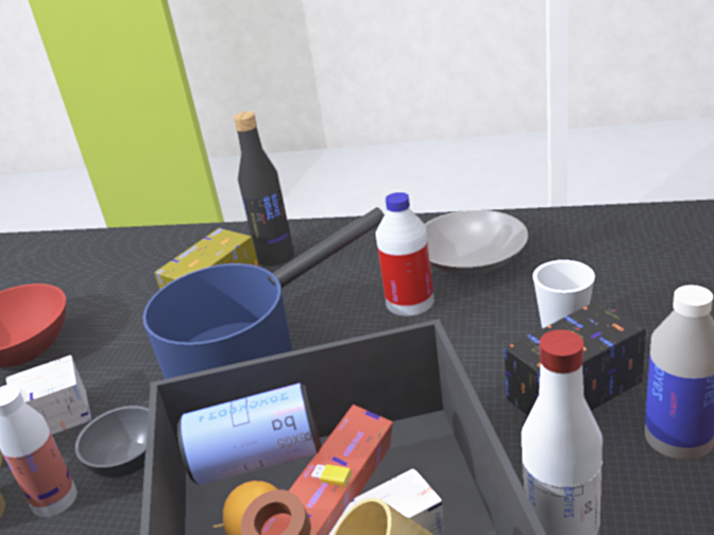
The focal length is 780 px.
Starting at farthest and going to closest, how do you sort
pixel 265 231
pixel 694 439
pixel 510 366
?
pixel 265 231 → pixel 510 366 → pixel 694 439

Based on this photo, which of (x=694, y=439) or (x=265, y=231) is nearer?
(x=694, y=439)

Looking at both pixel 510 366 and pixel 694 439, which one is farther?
pixel 510 366

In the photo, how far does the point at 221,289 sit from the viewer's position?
1.03 metres

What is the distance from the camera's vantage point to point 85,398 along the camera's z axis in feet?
3.09

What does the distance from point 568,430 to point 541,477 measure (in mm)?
50

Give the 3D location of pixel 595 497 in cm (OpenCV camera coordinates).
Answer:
(18.8, 18.2, 62.7)

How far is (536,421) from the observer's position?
604 millimetres

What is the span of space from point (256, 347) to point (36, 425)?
0.25 m

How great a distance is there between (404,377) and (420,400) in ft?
0.13

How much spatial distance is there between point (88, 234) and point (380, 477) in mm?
808

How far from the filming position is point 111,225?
2794 millimetres

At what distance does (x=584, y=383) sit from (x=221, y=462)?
37.5 cm

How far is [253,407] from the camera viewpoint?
27.72 inches

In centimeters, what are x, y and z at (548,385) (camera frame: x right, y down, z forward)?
(14.1, 8.7, 58.1)

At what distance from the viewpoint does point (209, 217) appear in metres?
2.71

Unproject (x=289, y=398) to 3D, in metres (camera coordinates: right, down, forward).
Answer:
(-0.061, 0.119, 0.705)

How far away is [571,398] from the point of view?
0.58 meters

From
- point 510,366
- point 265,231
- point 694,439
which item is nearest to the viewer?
point 694,439

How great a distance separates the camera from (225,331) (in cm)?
104.0

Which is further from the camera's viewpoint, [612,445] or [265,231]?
[265,231]

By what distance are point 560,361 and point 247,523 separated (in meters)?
0.28

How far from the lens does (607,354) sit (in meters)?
0.81
